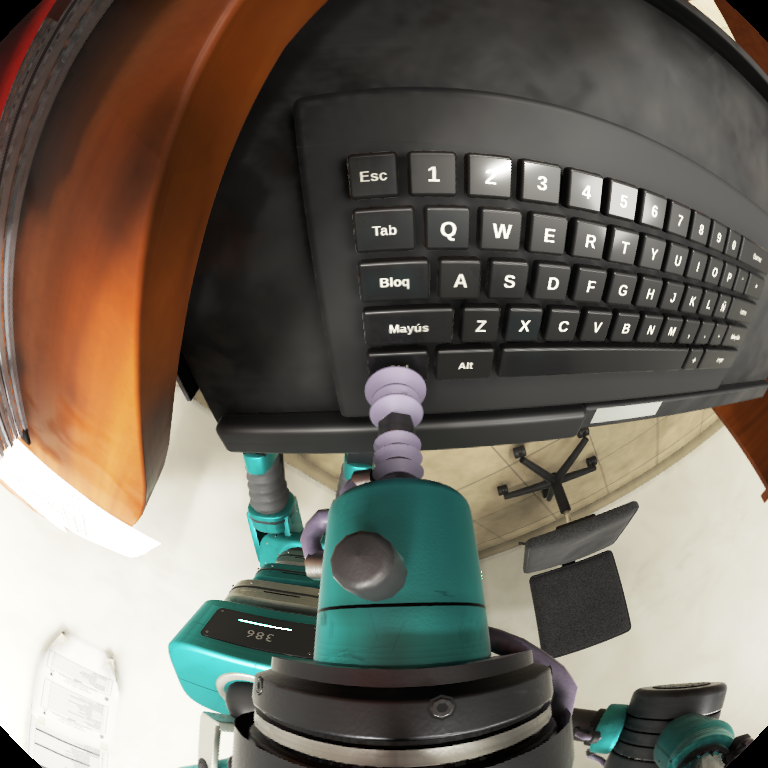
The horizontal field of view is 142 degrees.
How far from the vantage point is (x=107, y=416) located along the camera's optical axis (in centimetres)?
6.4

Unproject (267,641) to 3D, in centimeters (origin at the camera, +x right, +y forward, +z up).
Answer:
(-13.2, 24.8, -29.2)

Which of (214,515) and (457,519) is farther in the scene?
(214,515)

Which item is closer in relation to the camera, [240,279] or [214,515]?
[240,279]

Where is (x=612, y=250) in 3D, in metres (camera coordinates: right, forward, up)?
(0.091, 0.092, 0.053)

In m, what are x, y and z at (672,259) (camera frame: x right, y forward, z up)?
(0.131, 0.089, 0.056)

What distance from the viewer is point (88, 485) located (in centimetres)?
9.6

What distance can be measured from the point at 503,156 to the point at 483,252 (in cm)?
3.8

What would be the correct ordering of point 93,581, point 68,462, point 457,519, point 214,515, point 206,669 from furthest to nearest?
point 214,515, point 93,581, point 206,669, point 68,462, point 457,519

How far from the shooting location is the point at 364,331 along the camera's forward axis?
0.119 metres

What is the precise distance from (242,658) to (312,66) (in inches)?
17.61

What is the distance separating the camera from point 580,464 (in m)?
1.347

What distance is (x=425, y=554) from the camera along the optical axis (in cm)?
5.5

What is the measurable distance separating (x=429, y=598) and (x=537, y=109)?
0.475ft

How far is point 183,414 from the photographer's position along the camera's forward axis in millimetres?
908

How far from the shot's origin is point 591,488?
152.2 cm

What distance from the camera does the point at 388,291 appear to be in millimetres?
108

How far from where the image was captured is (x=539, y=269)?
0.100m

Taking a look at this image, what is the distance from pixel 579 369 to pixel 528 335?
3.8 cm

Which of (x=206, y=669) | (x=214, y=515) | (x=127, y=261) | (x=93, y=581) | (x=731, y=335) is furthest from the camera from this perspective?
(x=214, y=515)

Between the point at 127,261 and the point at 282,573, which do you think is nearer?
the point at 127,261

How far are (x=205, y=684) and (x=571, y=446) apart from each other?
1.515m

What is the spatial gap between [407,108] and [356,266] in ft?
0.203
